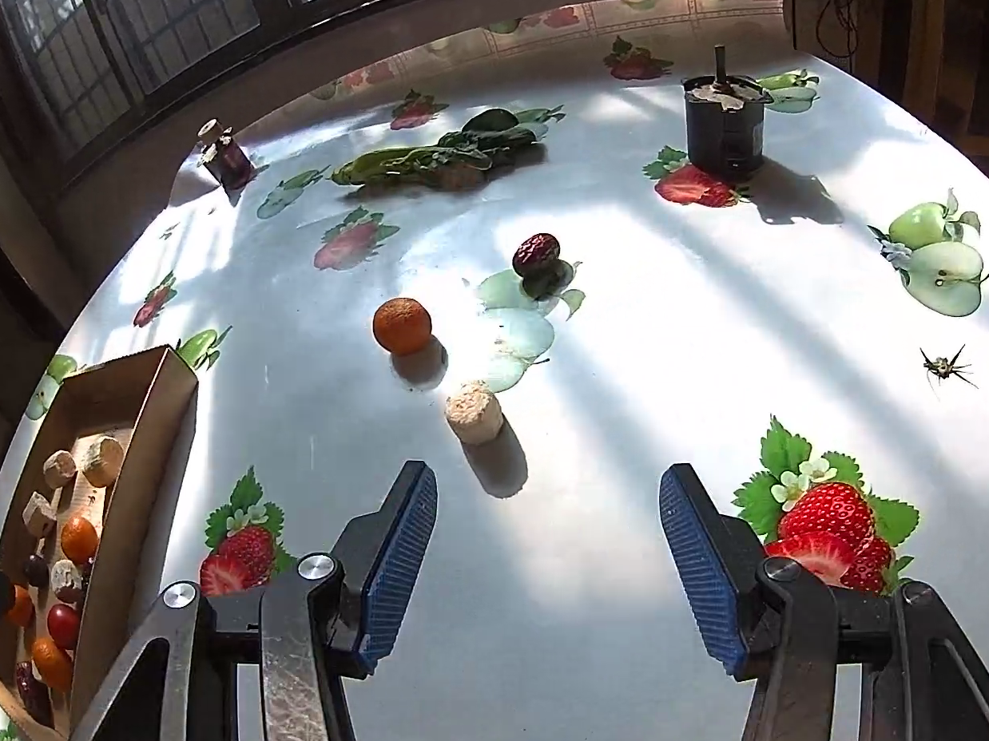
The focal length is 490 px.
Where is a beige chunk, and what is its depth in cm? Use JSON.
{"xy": [472, 411], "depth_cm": 20.3}
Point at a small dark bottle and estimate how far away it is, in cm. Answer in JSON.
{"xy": [225, 156], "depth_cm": 53.3}
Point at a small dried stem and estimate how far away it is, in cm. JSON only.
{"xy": [944, 366], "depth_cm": 18.3}
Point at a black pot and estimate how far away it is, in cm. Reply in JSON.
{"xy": [724, 124], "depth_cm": 29.1}
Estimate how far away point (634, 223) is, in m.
0.300
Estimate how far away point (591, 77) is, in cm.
49.2
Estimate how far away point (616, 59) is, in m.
0.497
